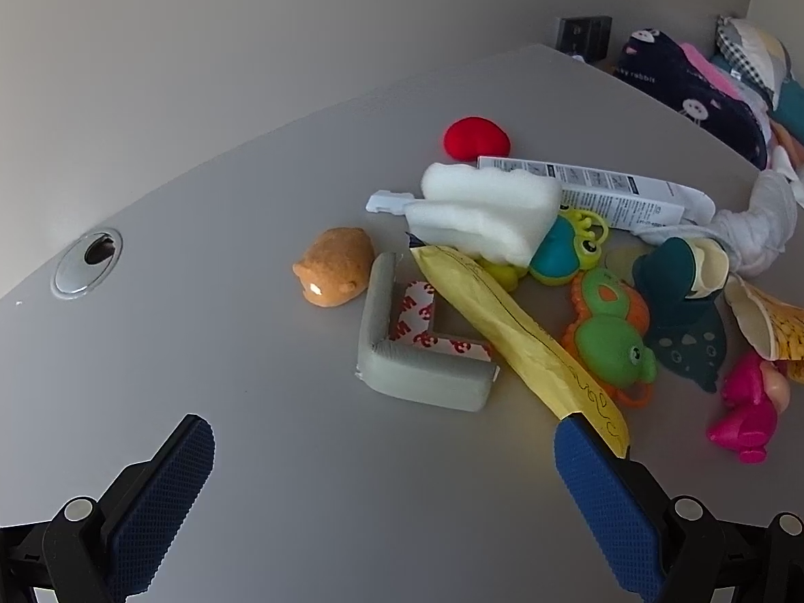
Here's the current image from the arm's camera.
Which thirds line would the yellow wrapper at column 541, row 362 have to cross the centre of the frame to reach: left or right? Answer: Left.
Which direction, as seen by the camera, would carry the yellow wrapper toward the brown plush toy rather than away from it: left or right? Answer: Left.
